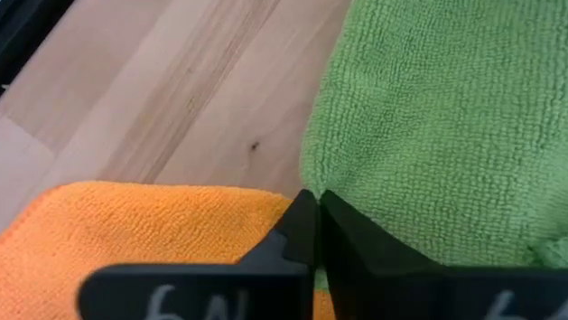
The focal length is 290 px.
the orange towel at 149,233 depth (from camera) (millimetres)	120
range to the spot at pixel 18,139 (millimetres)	138
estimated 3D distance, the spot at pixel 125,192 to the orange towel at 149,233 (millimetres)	20
